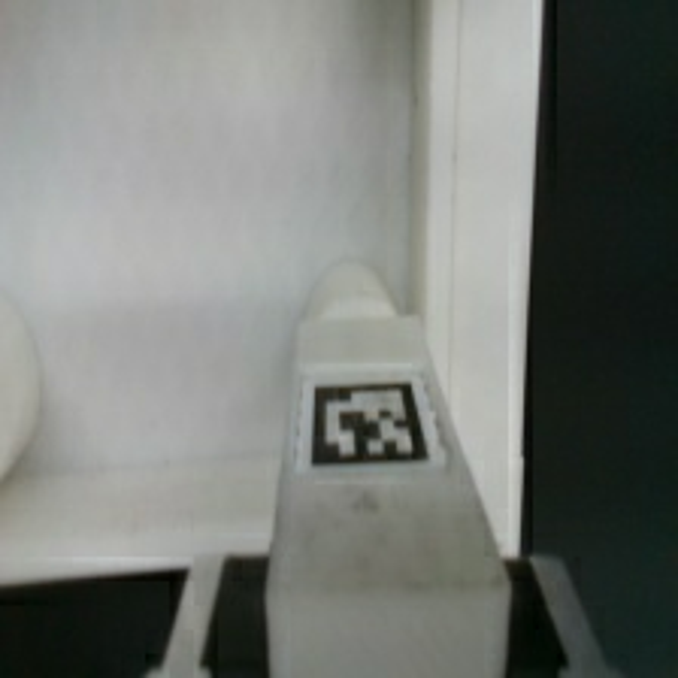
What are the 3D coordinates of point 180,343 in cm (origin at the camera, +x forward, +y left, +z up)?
(15.3, 5.3, -0.2)

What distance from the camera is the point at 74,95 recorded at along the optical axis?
0.462 ft

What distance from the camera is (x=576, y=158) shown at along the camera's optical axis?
15.1cm

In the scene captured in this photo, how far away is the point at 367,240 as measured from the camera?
0.152 m

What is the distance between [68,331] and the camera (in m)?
0.151

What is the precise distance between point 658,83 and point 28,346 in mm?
201

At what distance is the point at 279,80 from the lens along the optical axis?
0.143m

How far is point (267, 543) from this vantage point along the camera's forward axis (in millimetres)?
136

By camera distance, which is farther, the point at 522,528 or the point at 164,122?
the point at 522,528

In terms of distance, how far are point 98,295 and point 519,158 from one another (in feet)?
0.413

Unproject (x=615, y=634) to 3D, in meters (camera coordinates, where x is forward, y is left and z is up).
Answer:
(0.177, -0.100, -0.062)

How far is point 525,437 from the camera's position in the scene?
16.4 cm

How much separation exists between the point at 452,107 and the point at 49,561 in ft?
0.434

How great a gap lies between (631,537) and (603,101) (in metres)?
0.087

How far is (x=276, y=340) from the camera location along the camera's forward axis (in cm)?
15.5

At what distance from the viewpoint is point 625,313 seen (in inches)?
6.27

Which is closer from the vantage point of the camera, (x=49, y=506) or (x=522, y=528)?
(x=49, y=506)

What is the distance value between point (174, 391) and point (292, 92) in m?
0.066

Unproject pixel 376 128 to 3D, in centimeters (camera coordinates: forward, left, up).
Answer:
(14.7, -1.0, 3.5)

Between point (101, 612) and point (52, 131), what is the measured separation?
9.2 cm

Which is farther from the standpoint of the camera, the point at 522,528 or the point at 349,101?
the point at 522,528
